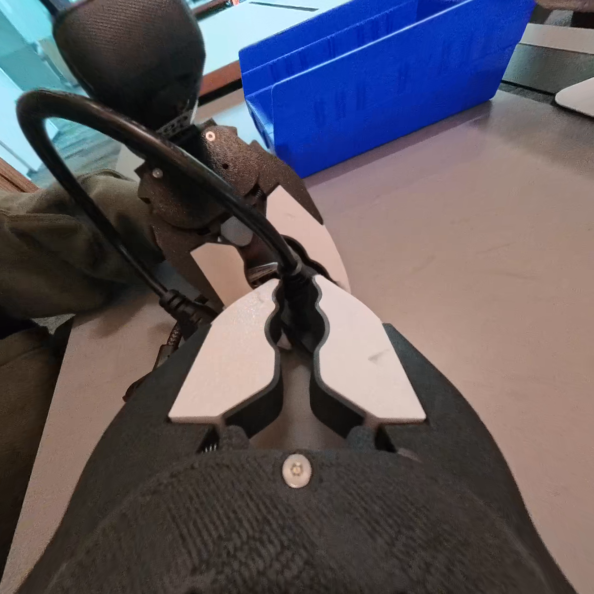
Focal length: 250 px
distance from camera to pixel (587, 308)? 0.157 m
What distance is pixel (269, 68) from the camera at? 0.375 m
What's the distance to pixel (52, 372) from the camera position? 0.254 m
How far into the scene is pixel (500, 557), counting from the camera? 0.040 m
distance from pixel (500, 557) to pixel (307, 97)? 0.314 m
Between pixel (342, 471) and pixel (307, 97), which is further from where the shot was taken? Pixel (307, 97)
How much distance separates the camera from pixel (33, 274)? 0.240 m
